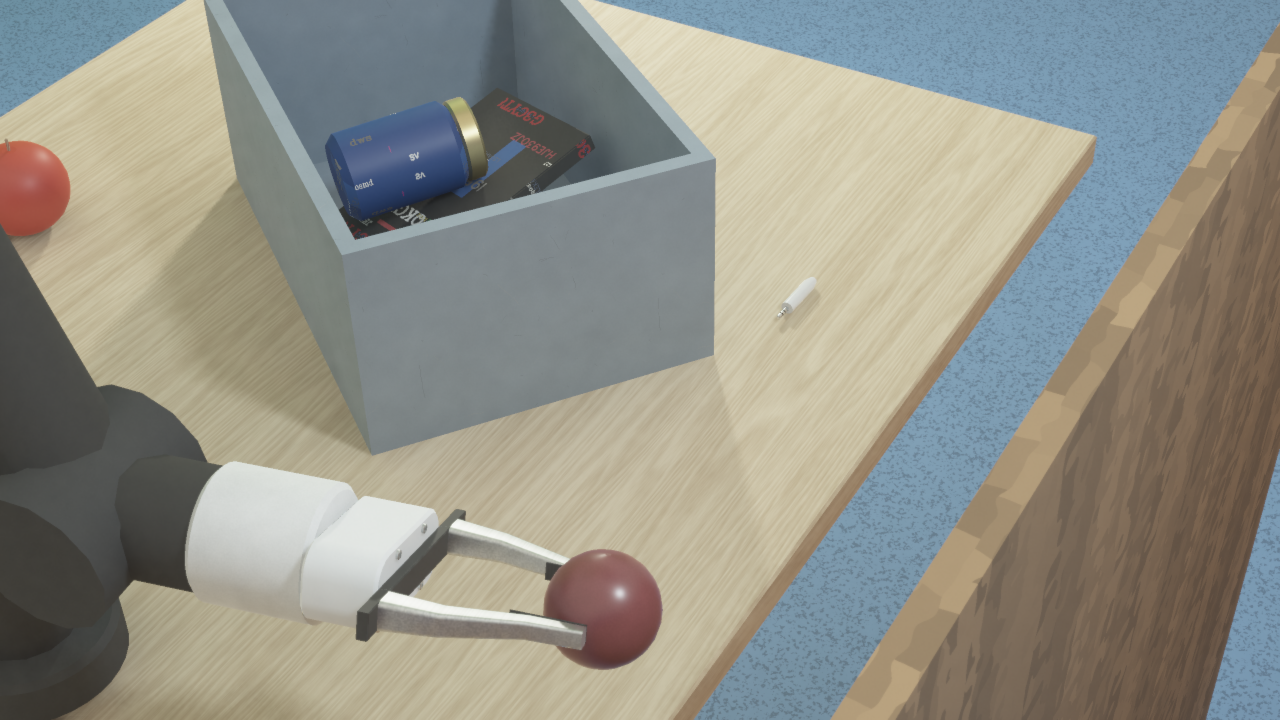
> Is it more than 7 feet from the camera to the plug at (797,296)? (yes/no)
No.
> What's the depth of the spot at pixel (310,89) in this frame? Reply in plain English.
Estimated at 4.9 feet.
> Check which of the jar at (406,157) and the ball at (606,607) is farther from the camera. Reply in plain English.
The jar is the more distant one.
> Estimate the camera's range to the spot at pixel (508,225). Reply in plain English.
Looks like 3.9 feet.
